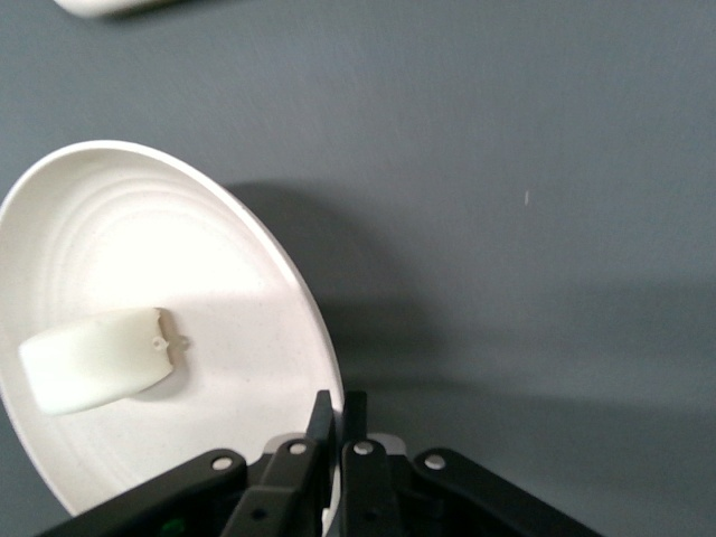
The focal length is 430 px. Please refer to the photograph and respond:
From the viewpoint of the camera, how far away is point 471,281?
197mm

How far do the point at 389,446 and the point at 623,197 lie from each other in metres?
0.136

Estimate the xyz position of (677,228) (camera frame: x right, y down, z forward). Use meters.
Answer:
(0.126, -0.017, 0.171)

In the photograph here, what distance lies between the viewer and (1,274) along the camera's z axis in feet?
0.597

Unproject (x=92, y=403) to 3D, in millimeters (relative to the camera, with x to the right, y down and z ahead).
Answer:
(-116, 58, 186)

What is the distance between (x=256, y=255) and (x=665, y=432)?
0.619 feet

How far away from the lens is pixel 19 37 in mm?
239

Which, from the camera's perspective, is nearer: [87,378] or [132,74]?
[87,378]

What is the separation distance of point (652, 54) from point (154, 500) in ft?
0.712

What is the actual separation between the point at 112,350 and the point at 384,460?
0.138 m

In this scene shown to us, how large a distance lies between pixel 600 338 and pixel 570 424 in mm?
43

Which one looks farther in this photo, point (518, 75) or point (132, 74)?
point (132, 74)

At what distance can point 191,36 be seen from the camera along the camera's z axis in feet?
0.696

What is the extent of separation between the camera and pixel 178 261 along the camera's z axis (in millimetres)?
183

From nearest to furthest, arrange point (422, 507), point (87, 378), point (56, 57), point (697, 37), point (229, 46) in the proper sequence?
point (422, 507), point (697, 37), point (87, 378), point (229, 46), point (56, 57)

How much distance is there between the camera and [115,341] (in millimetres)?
189

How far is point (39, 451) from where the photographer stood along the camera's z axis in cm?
21.1

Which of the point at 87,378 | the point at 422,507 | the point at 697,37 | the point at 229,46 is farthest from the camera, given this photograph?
the point at 229,46

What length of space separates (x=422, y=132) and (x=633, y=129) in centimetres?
8.3

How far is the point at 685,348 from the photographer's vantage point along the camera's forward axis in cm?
17.8

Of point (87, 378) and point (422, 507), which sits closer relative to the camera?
point (422, 507)

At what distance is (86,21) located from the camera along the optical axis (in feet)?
0.741

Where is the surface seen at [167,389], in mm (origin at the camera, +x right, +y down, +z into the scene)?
(-91, 56, 202)
